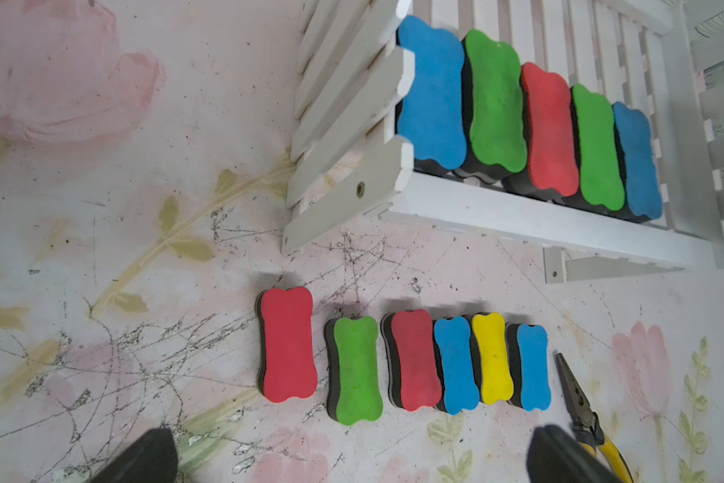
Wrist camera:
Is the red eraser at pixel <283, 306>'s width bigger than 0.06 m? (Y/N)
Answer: N
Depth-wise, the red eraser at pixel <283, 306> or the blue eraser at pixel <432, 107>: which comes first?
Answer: the blue eraser
